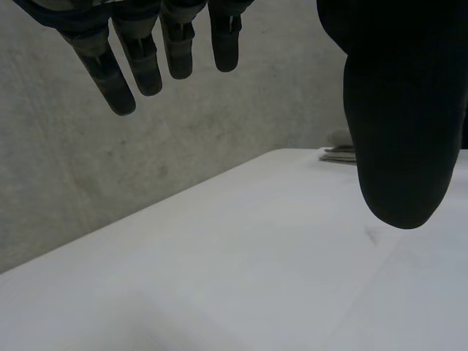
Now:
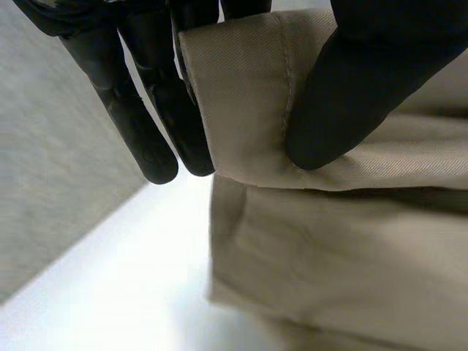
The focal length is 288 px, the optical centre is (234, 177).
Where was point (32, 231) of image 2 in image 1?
out of view
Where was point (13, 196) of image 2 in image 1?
out of view
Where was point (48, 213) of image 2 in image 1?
out of view
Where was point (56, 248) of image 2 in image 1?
out of view
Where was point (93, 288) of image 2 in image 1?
out of view
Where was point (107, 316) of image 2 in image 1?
out of view
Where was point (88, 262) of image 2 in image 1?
out of view
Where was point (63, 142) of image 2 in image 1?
[13, 174]
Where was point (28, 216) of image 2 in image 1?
out of view
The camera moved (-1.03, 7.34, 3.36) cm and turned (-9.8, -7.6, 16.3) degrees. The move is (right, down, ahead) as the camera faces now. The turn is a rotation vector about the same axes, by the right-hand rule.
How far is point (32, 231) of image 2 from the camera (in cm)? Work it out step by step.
In image 1: out of view, so can't triangulate
Estimated depth ≈ 52.2 cm
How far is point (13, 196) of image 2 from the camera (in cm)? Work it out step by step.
In image 1: out of view, so can't triangulate
Estimated depth ≈ 50.4 cm
